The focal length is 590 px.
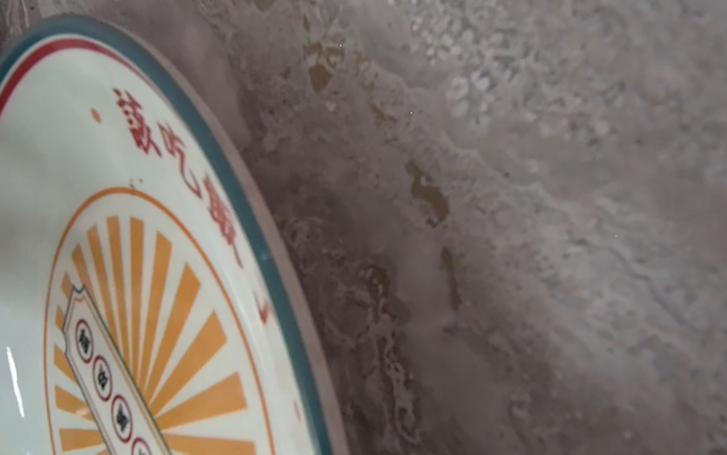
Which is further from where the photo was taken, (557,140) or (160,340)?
(160,340)

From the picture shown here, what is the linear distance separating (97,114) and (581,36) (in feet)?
0.366

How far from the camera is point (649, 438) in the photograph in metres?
0.087

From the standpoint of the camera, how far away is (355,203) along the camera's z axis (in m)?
0.116

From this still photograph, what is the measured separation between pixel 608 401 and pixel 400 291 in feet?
0.130

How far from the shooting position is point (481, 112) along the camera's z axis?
9.8 cm

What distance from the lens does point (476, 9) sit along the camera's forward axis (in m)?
0.097

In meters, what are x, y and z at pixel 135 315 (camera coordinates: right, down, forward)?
(-0.061, 0.022, 0.155)

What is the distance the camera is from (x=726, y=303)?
8.0cm

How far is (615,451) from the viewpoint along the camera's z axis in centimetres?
9.0

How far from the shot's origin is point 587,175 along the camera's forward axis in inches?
3.51

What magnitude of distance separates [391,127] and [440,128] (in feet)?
0.035

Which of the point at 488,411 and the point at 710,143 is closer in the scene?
the point at 710,143

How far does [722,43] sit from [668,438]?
0.051m

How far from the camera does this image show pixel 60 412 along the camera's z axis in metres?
0.188

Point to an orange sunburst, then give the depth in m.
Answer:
(143, 370), 0.154 m

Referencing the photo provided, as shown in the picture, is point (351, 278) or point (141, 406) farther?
point (141, 406)

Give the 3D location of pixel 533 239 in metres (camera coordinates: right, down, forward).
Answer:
(0.027, 0.002, 0.095)
